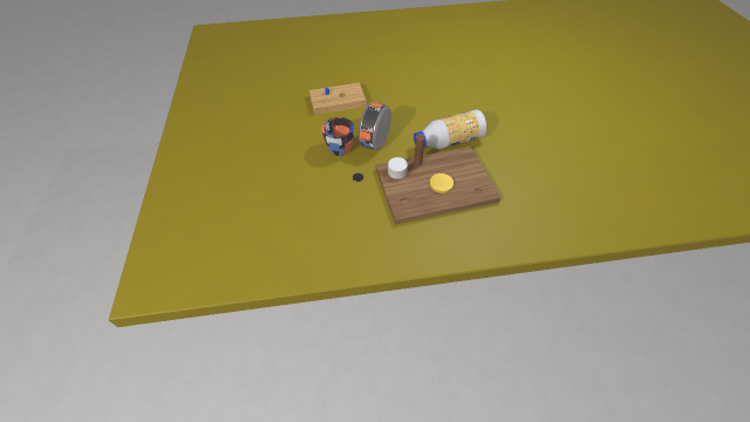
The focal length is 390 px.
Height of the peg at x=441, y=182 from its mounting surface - 0.6 centimetres
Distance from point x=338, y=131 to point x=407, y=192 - 19.4 centimetres
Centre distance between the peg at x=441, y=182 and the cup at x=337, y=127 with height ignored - 21.2 centimetres
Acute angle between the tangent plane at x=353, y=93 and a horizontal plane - 0 deg
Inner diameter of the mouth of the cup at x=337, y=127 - 5.1 centimetres
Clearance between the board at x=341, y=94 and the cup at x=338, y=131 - 9.0 centimetres
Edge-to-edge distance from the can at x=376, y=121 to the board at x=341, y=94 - 7.9 centimetres
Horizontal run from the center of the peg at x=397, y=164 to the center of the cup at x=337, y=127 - 13.2 centimetres
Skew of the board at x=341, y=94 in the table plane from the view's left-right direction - 14 deg
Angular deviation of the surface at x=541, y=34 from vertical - 90 deg
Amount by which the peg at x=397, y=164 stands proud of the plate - 2.0 centimetres
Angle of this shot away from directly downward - 38 deg
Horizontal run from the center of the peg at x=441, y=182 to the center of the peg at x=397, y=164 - 8.2 centimetres
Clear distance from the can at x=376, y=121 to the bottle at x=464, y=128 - 5.2 centimetres
